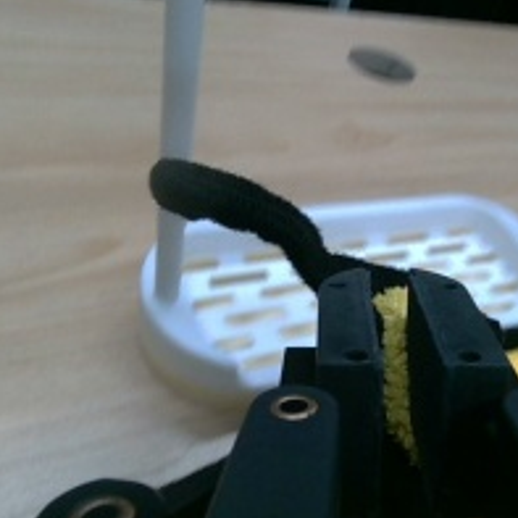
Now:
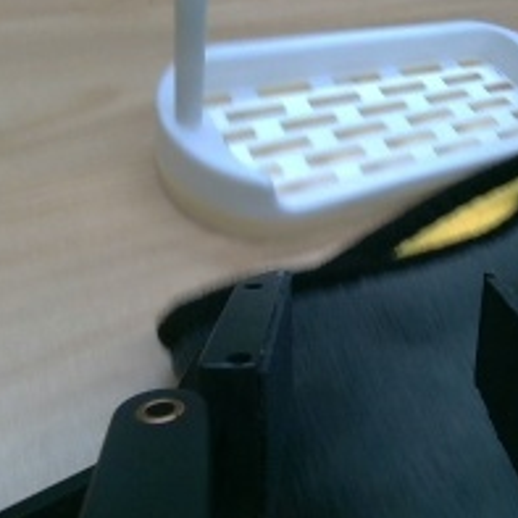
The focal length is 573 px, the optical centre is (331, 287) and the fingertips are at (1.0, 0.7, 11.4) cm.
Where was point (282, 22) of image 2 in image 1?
[285, 177]
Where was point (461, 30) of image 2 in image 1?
[448, 206]
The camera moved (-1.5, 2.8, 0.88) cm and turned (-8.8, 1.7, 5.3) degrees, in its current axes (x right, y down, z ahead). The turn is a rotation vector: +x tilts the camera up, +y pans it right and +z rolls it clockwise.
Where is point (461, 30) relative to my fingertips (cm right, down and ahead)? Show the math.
Same point in image 1: (448, 206)
Lens distortion: small
Corrected for the turn = (448, 206) rotated by (8.8, -1.7, -5.3) degrees = (422, 104)
Parallax in y = 104 - 30 = 74 px
Pixels from centre = 104 - 287 = -183 px
Depth = (focal length · move down - pixels from centre · move ahead) / parallax = (573 · 2.8 - (-183) · 0.88) / 74 = (1604.4 - (-161.04)) / 74 = 1765.44 / 74 = 23.9 cm
Right of the camera = (x - centre x) · depth / focal length = (461 - 331) · 23.9 / 573 = 5.4 cm
Down from the camera = (y - centre y) · depth / focal length = (30 - 287) · 23.9 / 573 = -10.7 cm
From the fingertips = (right, down, depth) - fingertips = (5.4, -10.7, 23.9) - (1.0, 0.7, 11.4) = (4.4, -11.4, 12.5) cm
Would the fingertips close on that exact spot? no
